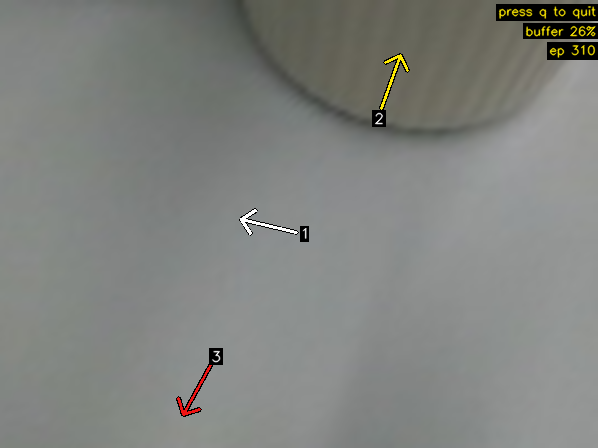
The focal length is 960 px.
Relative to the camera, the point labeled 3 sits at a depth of 20.0 cm.
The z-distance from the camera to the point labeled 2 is 20.0 cm.
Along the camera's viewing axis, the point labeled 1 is 21.9 cm out.
